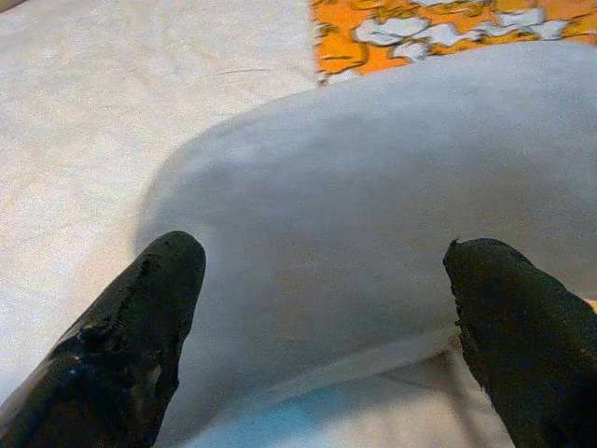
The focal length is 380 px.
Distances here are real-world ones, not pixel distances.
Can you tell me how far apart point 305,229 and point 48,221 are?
0.316 metres

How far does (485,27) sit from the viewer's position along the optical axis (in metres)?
0.718

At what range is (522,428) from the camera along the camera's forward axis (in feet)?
0.225

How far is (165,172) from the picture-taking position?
0.198m

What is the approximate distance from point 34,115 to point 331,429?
0.535 meters

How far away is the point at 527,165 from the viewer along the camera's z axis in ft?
0.549

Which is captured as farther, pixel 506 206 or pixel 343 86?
pixel 343 86

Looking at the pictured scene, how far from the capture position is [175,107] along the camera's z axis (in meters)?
0.524

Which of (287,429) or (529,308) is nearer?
(529,308)

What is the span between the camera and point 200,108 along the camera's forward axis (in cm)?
52.2

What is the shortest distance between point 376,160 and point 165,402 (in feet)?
0.427

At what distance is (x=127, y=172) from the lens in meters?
0.420

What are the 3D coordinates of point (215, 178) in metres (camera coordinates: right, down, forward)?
(-0.038, -0.020, 0.174)

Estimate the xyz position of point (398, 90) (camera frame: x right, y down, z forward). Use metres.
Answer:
(0.053, -0.069, 0.199)

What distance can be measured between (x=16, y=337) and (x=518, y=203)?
1.110 feet

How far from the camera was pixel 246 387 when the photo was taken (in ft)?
0.496

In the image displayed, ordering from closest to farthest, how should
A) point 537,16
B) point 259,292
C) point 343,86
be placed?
point 259,292, point 343,86, point 537,16

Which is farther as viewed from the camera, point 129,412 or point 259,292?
point 259,292

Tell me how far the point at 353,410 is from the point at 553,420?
20.3 cm

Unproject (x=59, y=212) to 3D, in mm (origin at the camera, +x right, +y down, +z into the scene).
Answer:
(-235, -9, 372)

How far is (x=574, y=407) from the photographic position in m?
0.058

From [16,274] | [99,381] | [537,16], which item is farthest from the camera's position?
[537,16]

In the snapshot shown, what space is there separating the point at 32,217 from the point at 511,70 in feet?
1.365
